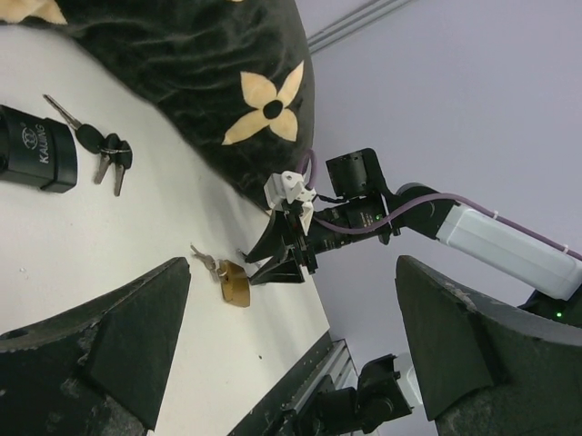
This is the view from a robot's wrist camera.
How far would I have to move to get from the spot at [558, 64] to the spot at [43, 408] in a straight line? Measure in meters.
0.983 meters

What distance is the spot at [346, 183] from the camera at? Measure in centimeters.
46.6 centimeters

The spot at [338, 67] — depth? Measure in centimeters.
91.2 centimeters

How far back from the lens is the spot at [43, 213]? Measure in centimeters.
26.6 centimeters

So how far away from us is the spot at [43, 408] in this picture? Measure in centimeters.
6.4 centimeters

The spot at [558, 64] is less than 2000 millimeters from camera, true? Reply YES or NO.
YES

